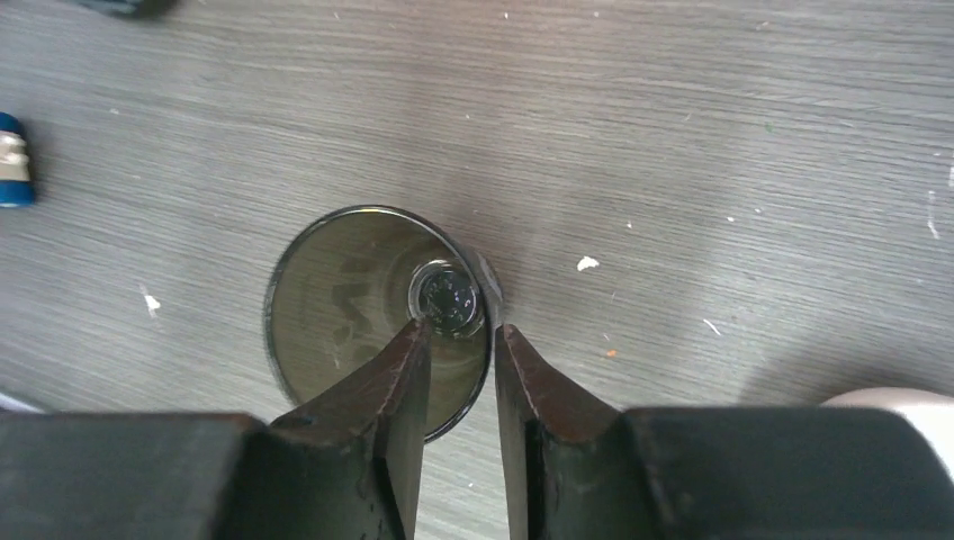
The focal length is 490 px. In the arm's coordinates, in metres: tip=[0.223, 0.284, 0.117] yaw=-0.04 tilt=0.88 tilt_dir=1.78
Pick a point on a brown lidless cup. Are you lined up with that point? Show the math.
Brown lidless cup: at (372, 270)
Spot straight below the gripper: (524, 304)
Error right in the image ≈ -0.055 m
Error up in the image ≈ 0.018 m
Image right, in the arm's axes = (cos(yaw), sin(yaw)) = (cos(-0.04), sin(-0.04)) = (0.999, -0.040)
Image up, in the arm's axes = (-sin(yaw), cos(yaw)) = (0.040, 0.999)
Move = error right × image right + error up × image up = -0.055 × (0.999, -0.040) + 0.018 × (0.040, 0.999) = (-0.054, 0.020) m
New position = tip + move = (0.223, 0.284) + (-0.054, 0.020) = (0.169, 0.304) m
Distance to move = √((-0.054)² + 0.020²) = 0.058 m
Lined up (within 0.02 m)? 0.058 ≥ 0.02, so no
